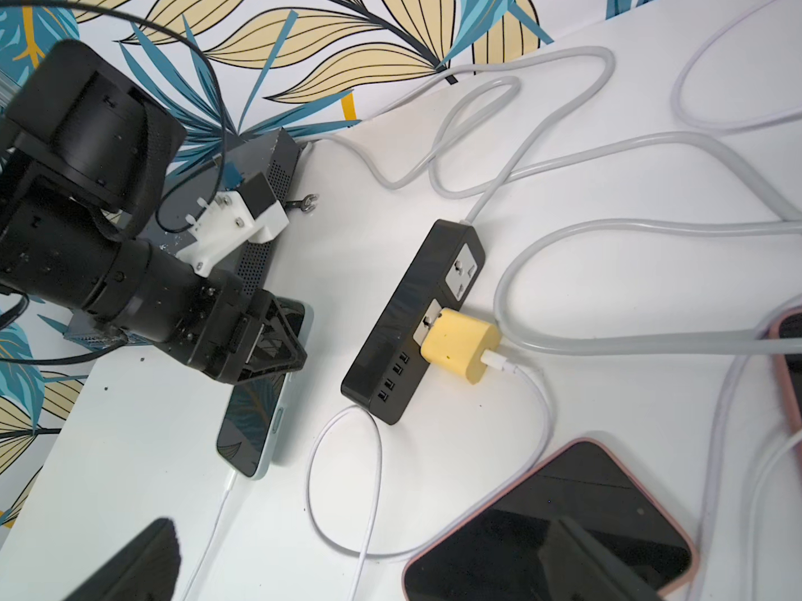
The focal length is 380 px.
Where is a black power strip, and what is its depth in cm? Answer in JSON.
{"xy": [385, 375], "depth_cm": 27.7}
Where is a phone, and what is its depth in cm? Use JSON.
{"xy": [478, 597], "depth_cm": 21.8}
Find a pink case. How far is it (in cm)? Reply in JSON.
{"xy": [684, 578], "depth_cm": 18.0}
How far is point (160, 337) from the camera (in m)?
0.256
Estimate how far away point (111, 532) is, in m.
0.432
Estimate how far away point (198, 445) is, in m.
0.419
